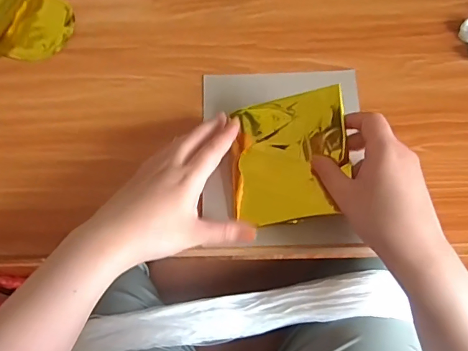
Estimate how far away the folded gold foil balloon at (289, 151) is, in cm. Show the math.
Opposite edges: (290, 96), (290, 222)
Real span ~ 12.1 cm
Span in pixels = 222 - 96 = 126 px
Focal length ~ 430 px
Distance from the camera = focal length * real span / span in pixels = 430 * 12.1 / 126 = 41.3 cm
